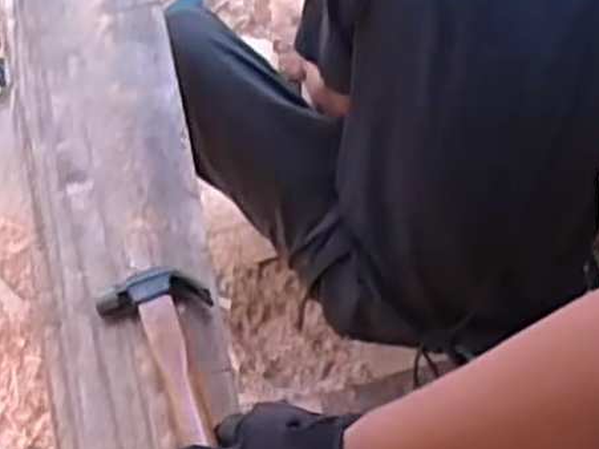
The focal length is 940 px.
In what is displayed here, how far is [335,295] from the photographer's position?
1199mm

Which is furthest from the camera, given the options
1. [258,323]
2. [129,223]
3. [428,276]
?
[258,323]

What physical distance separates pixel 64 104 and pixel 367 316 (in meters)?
0.501

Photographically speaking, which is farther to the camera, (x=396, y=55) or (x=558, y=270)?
(x=558, y=270)

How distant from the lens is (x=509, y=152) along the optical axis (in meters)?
1.054

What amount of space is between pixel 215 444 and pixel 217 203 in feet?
2.768

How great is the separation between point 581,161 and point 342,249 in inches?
12.68

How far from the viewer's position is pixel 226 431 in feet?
2.283

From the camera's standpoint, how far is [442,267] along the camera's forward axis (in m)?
1.130

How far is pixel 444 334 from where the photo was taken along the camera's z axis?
1190mm

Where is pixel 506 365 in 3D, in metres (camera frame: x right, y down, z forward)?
(0.117, 0.080, 0.525)

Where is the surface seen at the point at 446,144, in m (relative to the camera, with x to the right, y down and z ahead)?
(0.164, -0.089, 1.048)

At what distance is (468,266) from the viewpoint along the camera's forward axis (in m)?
1.130

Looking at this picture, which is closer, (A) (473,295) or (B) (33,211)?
(B) (33,211)

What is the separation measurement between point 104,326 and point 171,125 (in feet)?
0.659

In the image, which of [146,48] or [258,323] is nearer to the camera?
[146,48]

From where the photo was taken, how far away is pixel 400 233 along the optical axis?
1108mm

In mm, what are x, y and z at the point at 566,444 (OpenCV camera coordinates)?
(146, 120, 504)

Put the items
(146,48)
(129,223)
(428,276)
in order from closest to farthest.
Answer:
(129,223), (146,48), (428,276)

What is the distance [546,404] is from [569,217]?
645mm

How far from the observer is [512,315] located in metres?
1.163

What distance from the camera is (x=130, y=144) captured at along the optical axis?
0.861 meters

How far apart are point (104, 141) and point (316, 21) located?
1.172 ft
